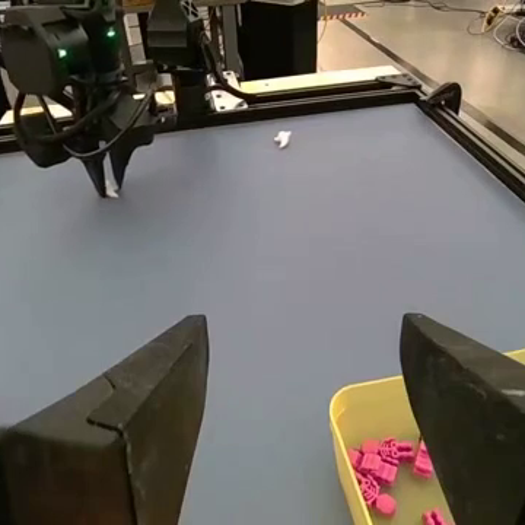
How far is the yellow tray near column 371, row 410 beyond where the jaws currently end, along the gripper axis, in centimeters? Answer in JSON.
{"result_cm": 15.4}

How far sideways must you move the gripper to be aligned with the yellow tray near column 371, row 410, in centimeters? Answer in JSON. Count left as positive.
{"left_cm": -6.0}

